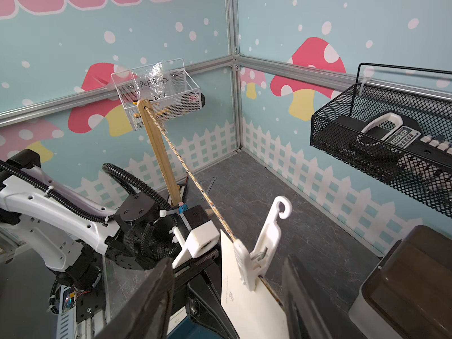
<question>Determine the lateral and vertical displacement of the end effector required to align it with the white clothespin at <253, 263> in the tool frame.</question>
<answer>right by 21 millimeters; down by 43 millimeters</answer>
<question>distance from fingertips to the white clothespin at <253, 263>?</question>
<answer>about 61 millimeters</answer>
